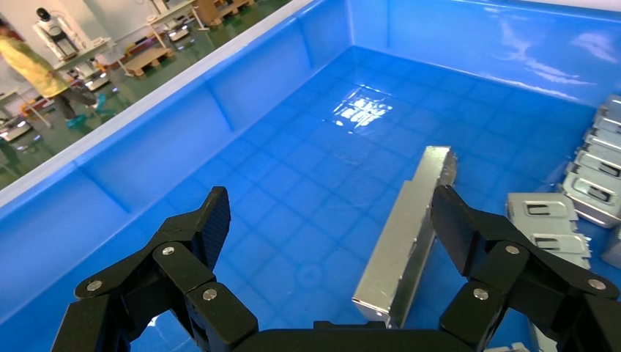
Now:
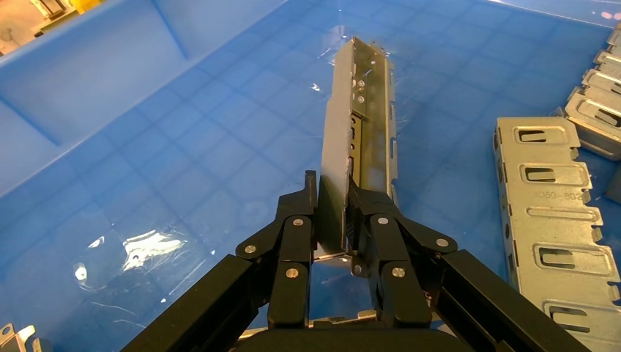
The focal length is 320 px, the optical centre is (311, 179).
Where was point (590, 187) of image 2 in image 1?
[589, 255]
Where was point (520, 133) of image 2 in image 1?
[528, 207]
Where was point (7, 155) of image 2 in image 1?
[92, 225]
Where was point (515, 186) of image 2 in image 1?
hidden
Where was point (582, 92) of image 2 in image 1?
[575, 171]
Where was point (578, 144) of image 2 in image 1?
[575, 217]
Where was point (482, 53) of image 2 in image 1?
[489, 128]
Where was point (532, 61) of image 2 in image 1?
[532, 136]
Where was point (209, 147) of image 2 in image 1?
[263, 214]
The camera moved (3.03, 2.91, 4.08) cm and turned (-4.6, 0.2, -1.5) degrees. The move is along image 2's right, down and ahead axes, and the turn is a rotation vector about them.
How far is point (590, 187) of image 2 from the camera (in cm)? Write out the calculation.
Match in image 1: (589, 255)
Lens distortion: small
Corrected for the turn = (589, 255) rotated by (4.6, -0.2, 1.5) degrees = (581, 235)
Parallax in y = 235 - 187 = 48 px
Pixels from centre = 235 - 179 = 56 px
Depth = (focal length × move down - pixels from centre × move ahead) / parallax = (320 × 2.91 - 56 × 4.08) / 48 = (931.2 - 228.48) / 48 = 702.72 / 48 = 14.6 cm
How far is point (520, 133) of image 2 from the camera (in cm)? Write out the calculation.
Match in image 1: (528, 207)
Lens distortion: small
Corrected for the turn = (528, 207) rotated by (4.6, -0.2, 1.5) degrees = (525, 187)
Parallax in y = 187 - 133 = 54 px
Pixels from centre = 187 - 179 = 8 px
Depth = (focal length × move down - pixels from centre × move ahead) / parallax = (320 × 2.91 - 8 × 4.08) / 54 = (931.2 - 32.64) / 54 = 898.56 / 54 = 16.6 cm
